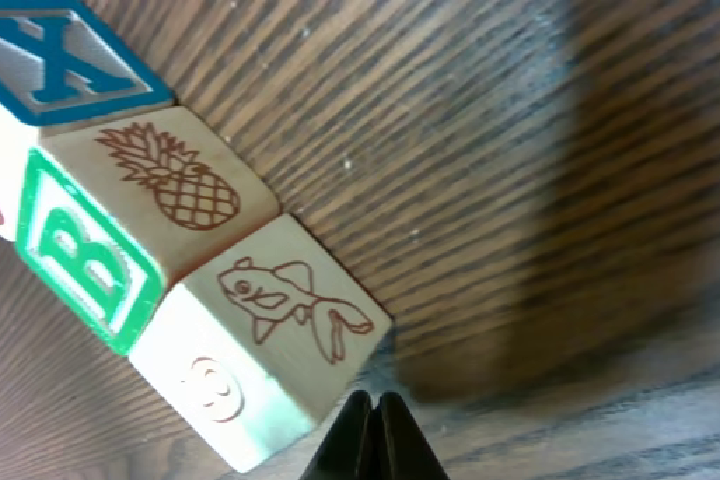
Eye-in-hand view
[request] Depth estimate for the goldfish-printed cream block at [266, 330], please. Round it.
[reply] 7 centimeters
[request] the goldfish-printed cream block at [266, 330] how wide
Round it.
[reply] 4 centimeters
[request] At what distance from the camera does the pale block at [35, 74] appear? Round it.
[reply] 7 centimeters
